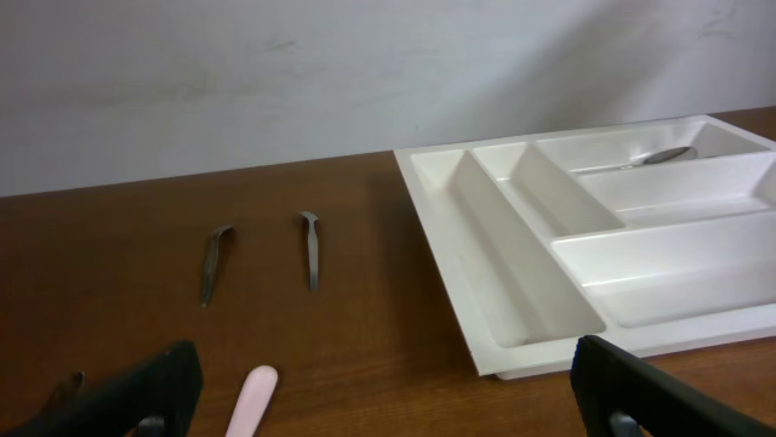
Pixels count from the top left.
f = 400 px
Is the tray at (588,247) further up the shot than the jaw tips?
yes
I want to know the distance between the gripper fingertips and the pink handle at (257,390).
about 21.6 centimeters
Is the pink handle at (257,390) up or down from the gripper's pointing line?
down
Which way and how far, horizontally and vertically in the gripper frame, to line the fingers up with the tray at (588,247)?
16.7 centimeters to the right / 9.3 centimeters down
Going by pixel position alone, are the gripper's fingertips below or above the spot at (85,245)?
below
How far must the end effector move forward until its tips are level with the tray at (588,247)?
about 21.5 centimeters
